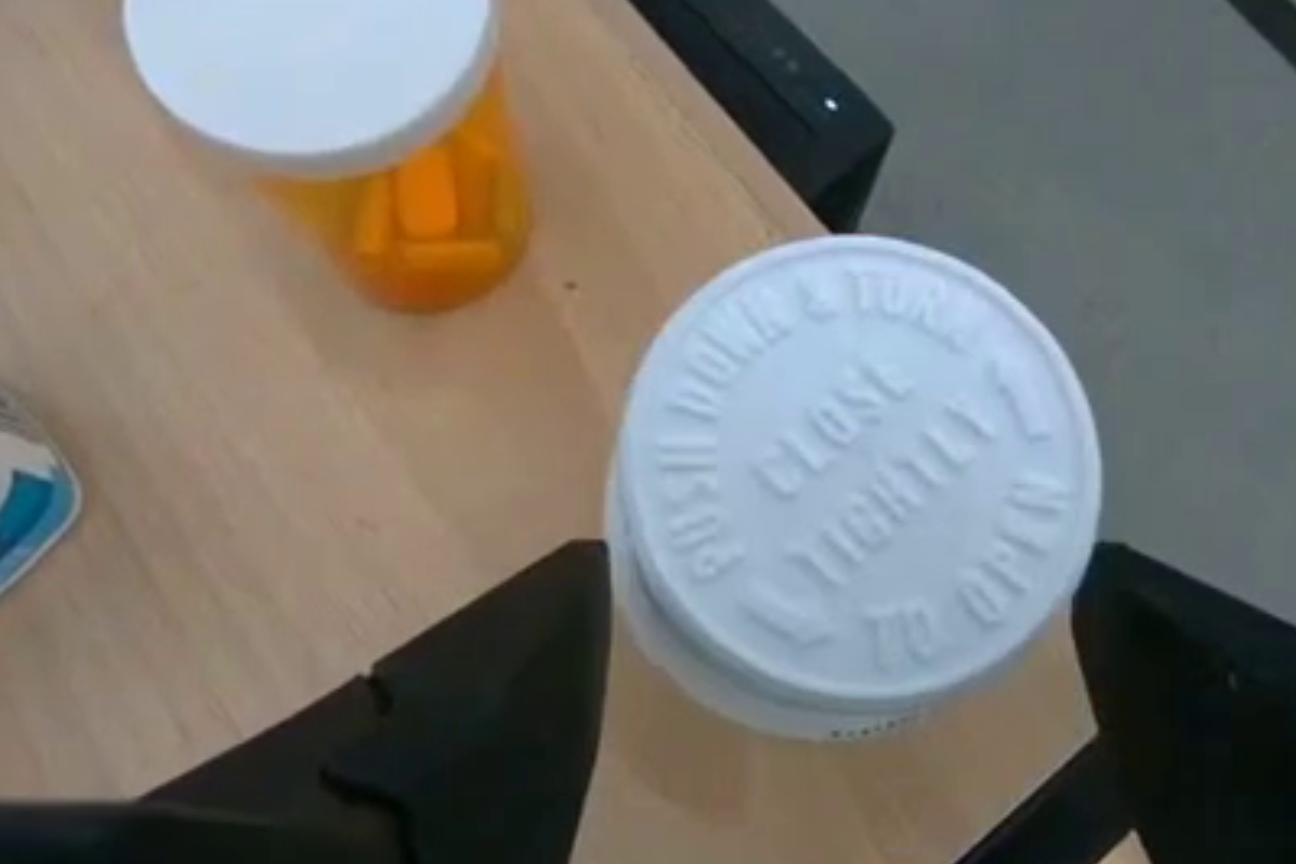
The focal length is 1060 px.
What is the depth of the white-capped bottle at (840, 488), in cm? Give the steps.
Physical size: about 4.3 cm
Endpoints: (612, 488), (1099, 488)
Size in the image = 1099 - 612 = 487 px
Depth = focal length * physical size / size in the image = 1060 * 4.3 / 487 = 9.4 cm
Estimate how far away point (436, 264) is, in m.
0.178
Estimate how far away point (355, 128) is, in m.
0.130
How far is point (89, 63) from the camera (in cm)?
20.2
